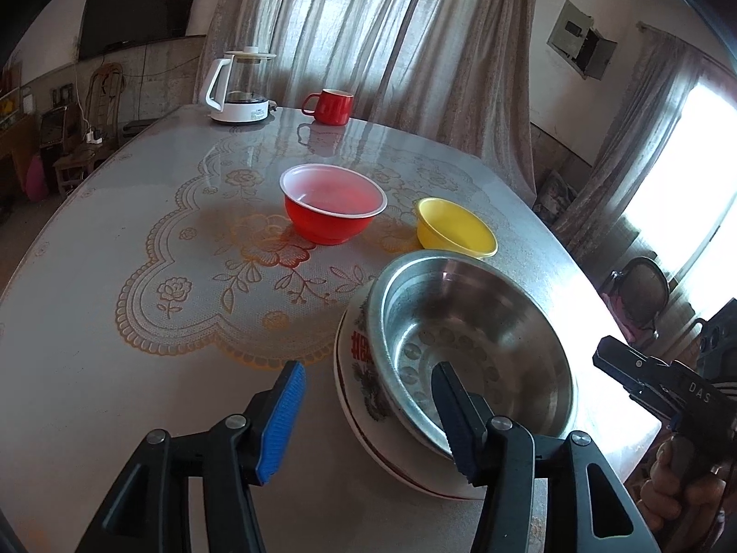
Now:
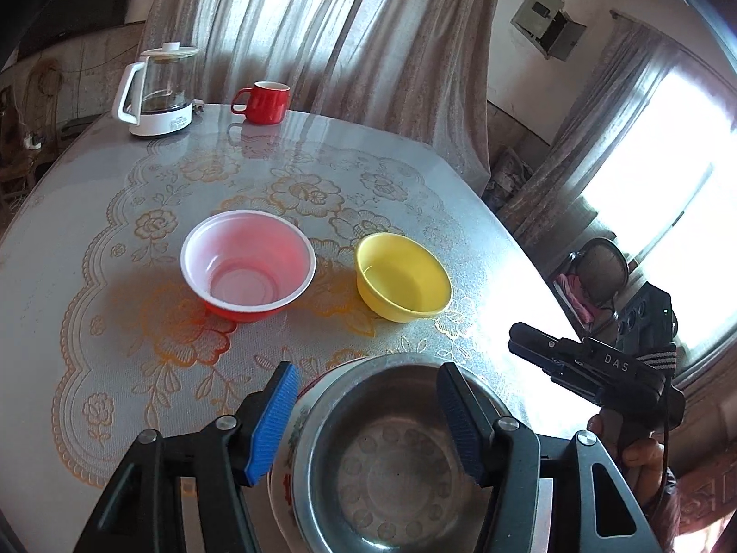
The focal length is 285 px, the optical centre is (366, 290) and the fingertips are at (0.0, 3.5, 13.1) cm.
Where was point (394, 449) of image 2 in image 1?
[450, 347]
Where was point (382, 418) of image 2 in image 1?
[440, 319]
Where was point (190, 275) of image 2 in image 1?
[287, 193]
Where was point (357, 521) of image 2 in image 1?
[417, 399]
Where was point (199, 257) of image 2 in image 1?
[294, 188]
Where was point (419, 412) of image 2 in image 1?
[473, 323]
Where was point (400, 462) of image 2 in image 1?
[455, 359]
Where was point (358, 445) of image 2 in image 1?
[418, 336]
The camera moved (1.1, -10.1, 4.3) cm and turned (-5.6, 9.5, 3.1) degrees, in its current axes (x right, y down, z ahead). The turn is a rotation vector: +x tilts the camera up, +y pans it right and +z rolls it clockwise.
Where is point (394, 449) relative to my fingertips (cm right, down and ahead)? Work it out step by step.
Match in image 1: (450, 347)
Lens distortion: too large to triangulate
Depth ≈ 19.5 cm
Right of the camera ≈ 2.2 cm
Down from the camera ≈ 12.2 cm
Offset = (right, down, depth) − fingertips = (2.2, 12.2, 19.5) − (0.0, 3.5, 13.1) = (2.2, 8.7, 6.4) cm
Is that point where the fingertips would close? no
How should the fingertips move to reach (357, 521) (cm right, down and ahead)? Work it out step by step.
Match in image 1: (417, 399)
Lens distortion: too large to triangulate
Depth ≈ 14.9 cm
Right of the camera ≈ -0.6 cm
Down from the camera ≈ 15.9 cm
Offset = (right, down, depth) − fingertips = (-0.6, 15.9, 14.9) − (0.0, 3.5, 13.1) = (-0.6, 12.4, 1.8) cm
Is that point where the fingertips would close? no
